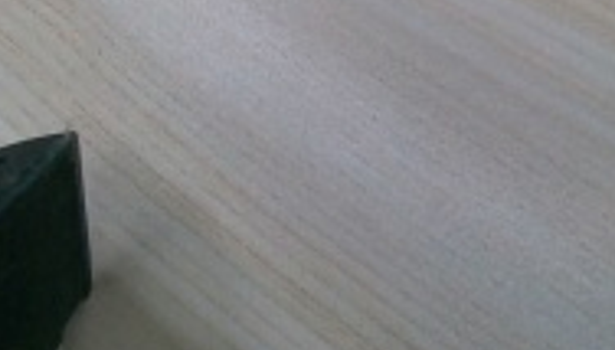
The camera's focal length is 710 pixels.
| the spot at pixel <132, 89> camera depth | 114 mm |
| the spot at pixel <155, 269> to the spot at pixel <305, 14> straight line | 47 mm |
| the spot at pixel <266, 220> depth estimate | 104 mm |
